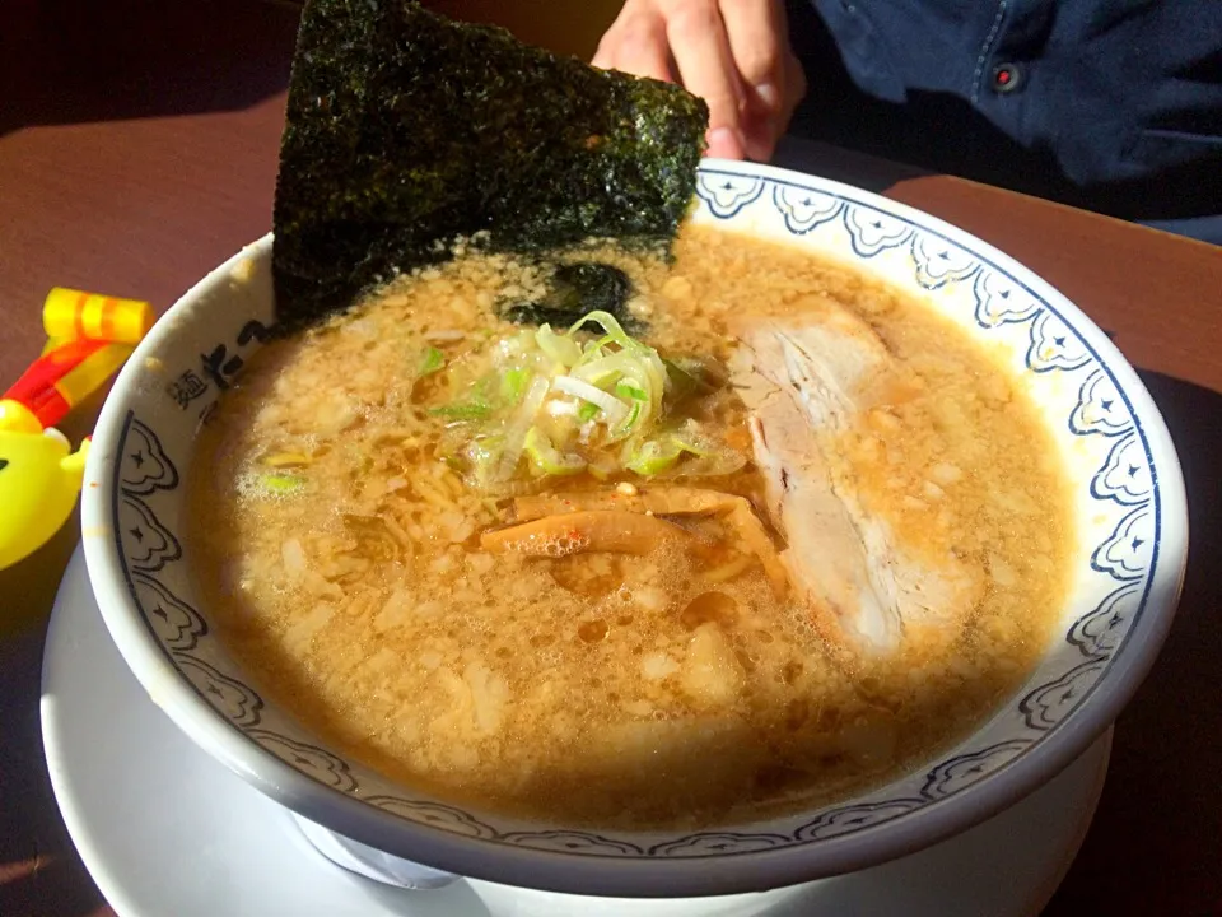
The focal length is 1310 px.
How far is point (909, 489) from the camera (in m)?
0.285
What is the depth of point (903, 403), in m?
0.308
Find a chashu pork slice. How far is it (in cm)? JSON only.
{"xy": [820, 499], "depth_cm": 28.3}
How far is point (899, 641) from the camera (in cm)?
25.8
